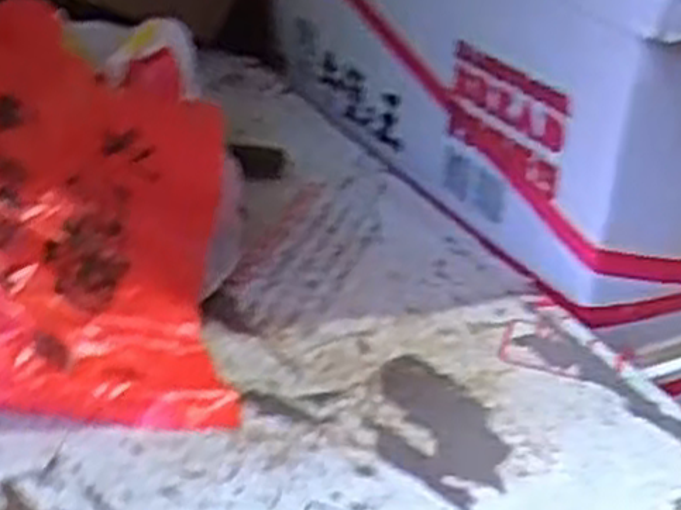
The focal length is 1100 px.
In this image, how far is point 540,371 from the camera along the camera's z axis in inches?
29.81

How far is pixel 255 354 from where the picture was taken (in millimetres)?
746

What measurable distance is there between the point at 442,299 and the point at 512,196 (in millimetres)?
95

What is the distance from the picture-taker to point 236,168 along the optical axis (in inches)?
33.32

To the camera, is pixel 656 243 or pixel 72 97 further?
pixel 656 243

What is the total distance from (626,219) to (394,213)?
6.53 inches

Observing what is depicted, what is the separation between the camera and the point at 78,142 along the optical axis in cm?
72.9

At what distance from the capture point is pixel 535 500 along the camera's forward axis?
2.193ft

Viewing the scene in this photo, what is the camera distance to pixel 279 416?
70.8 centimetres

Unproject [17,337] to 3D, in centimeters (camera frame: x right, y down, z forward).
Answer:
(-20.3, 5.2, 67.2)

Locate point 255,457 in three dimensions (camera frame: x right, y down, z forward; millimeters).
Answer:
(-52, 125, 676)

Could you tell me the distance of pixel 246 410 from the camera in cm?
70.9

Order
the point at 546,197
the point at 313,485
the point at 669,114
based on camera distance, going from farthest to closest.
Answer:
the point at 546,197, the point at 669,114, the point at 313,485

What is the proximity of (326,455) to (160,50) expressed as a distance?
12.49 inches

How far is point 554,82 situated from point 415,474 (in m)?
0.275

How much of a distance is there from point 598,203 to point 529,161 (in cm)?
5.5

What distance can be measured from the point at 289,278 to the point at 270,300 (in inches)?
1.08

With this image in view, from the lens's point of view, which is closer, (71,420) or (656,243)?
(71,420)

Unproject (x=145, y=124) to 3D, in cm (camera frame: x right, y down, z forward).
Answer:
(-13.7, -9.2, 76.3)

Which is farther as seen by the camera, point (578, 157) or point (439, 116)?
point (439, 116)

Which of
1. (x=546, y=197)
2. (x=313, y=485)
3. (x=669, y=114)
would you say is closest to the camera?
(x=313, y=485)

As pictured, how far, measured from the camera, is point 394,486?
665mm

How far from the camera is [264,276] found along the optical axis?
813 millimetres
